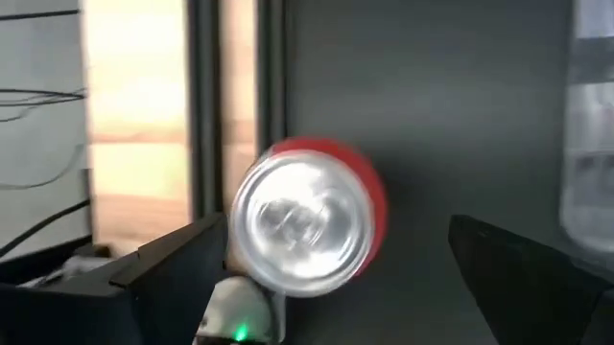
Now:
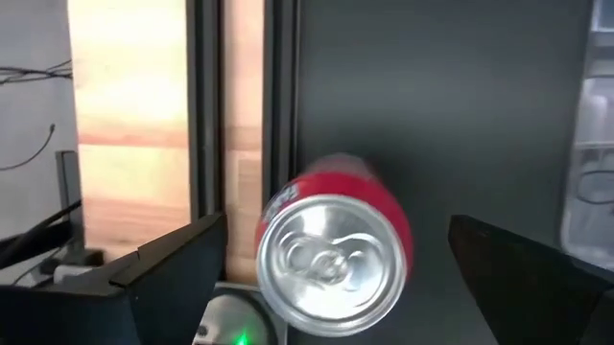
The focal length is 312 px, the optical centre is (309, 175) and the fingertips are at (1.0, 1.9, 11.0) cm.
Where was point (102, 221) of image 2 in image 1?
[112, 216]
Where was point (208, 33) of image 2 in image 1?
[205, 34]
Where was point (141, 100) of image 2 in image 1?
[148, 100]
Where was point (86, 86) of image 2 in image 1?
[99, 91]
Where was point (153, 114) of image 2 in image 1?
[159, 112]
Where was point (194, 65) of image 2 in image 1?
[193, 65]
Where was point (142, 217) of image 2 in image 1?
[148, 210]
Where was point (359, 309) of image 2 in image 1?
[335, 264]
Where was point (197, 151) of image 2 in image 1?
[197, 146]
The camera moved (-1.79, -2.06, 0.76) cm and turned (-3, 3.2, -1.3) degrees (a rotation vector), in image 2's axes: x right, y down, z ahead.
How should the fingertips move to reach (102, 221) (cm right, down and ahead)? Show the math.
Same point in image 1: (112, 216)
Lens distortion: small
Without the rotation = (112, 216) rotated by (3, -3.2, 1.3) degrees = (87, 196)
Shift in y = 196 − 221 = -25 px
Pixels from centre = 196 − 175 = 21 px
Depth = (focal length × move down − pixels from centre × move ahead) / shift = (312 × (-2.06) − 21 × 0.76) / (-25) = (-642.72 − 15.96) / (-25) = -658.68 / (-25) = 26.3 cm
Right of the camera ≈ -17.7 cm
Down from the camera ≈ 4.0 cm
From the fingertips = (right, down, depth) − fingertips = (-17.7, 4.0, 26.3) − (1.0, 1.9, 11.0) = (-18.7, 2.1, 15.3) cm
Between the fingers? no
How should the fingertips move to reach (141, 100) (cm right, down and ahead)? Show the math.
Same point in image 1: (148, 100)
Lens distortion: small
Without the rotation = (148, 100) rotated by (3, -3.2, 1.3) degrees = (125, 76)
Shift in y = 76 − 100 = -24 px
Pixels from centre = 76 − 175 = -99 px
Depth = (focal length × move down − pixels from centre × move ahead) / shift = (312 × (-2.06) − (-99) × 0.76) / (-24) = (-642.72 − (-75.24)) / (-24) = -567.48 / (-24) = 23.6 cm
Right of the camera ≈ -12.8 cm
Down from the camera ≈ -5.8 cm
From the fingertips = (right, down, depth) − fingertips = (-12.8, -5.8, 23.6) − (1.0, 1.9, 11.0) = (-13.8, -7.7, 12.6) cm
Between the fingers? no
